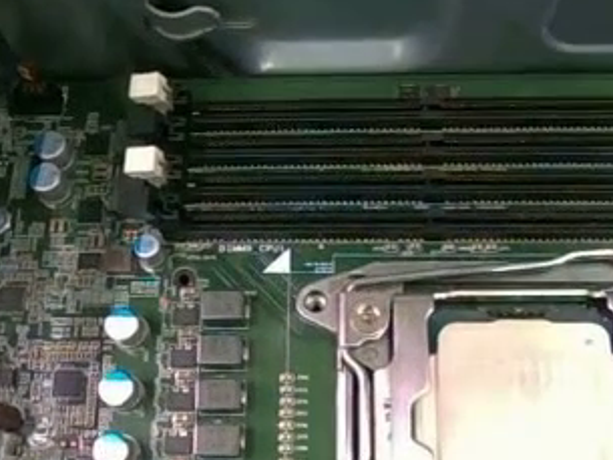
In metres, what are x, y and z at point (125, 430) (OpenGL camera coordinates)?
(-0.042, -0.046, -0.180)

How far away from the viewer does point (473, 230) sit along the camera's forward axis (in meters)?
0.193

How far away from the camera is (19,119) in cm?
21.3

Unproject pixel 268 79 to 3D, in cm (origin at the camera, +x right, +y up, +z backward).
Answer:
(-1.0, 3.9, -21.3)

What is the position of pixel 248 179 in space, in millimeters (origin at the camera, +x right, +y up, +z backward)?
(-15, 12, -199)

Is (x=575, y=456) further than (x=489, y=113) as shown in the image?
No

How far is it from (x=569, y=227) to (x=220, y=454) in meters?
0.098

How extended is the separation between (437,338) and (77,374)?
8.5 centimetres

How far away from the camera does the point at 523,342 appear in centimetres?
17.6

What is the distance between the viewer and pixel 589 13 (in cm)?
19.2

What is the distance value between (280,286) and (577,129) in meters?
0.084

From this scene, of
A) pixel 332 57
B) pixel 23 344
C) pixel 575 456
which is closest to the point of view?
pixel 575 456

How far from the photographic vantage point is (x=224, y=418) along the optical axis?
180 millimetres

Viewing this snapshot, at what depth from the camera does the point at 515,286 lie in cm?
18.6

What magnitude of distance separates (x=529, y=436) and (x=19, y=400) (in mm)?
117

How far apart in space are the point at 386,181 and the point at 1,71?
10.3 centimetres

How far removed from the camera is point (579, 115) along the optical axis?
0.660 feet

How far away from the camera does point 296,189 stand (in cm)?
19.8

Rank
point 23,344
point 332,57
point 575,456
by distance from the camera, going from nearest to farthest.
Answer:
point 575,456 → point 23,344 → point 332,57

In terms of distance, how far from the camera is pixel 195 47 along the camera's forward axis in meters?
0.206

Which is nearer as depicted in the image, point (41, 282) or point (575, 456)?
point (575, 456)

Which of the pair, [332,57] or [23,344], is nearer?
[23,344]
